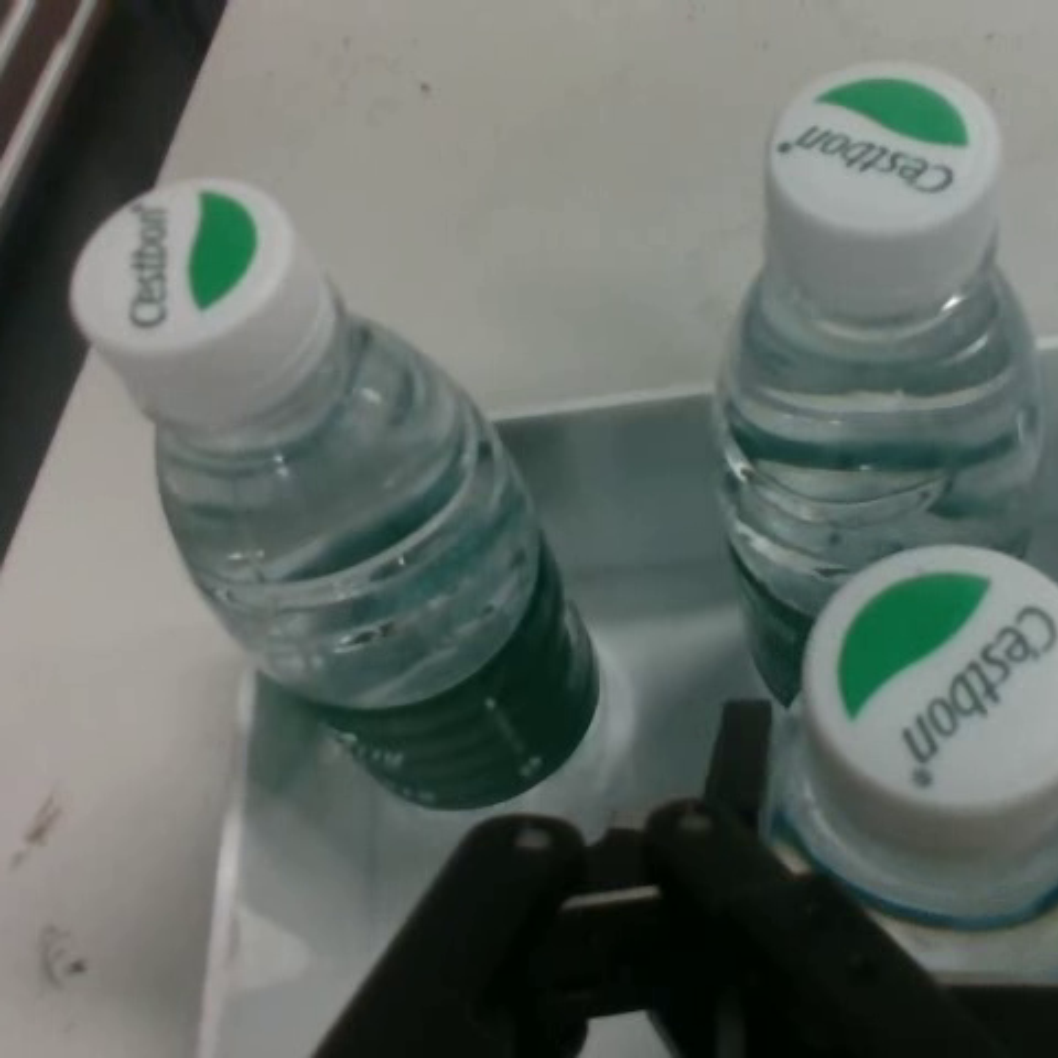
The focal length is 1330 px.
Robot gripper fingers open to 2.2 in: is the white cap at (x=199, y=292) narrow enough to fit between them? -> yes
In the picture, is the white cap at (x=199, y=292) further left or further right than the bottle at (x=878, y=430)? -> left
